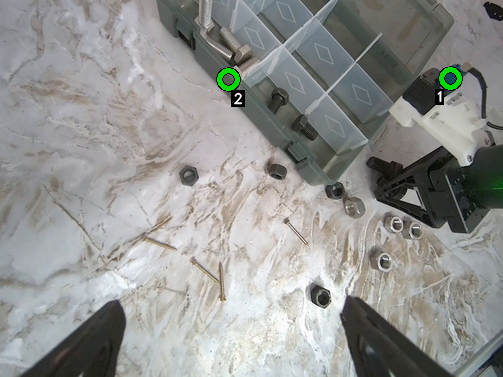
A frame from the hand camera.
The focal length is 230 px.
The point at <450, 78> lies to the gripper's right.
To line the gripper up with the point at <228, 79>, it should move 5 mm to the left and 68 mm up.
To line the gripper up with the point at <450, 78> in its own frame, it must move 74 mm up.
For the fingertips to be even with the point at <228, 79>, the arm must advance 235 mm.
